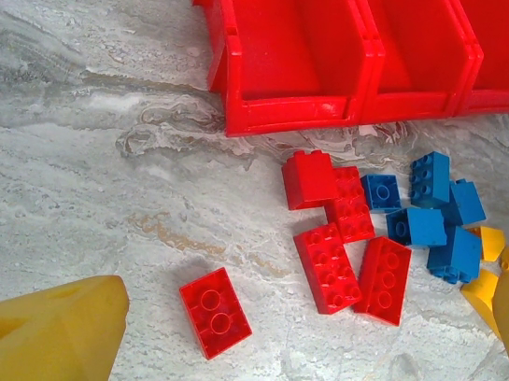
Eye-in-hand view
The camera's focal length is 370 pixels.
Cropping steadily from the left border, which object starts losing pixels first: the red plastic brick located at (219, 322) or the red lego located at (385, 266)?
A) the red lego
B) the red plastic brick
B)
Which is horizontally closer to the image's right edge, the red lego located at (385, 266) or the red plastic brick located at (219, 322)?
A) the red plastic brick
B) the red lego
B)
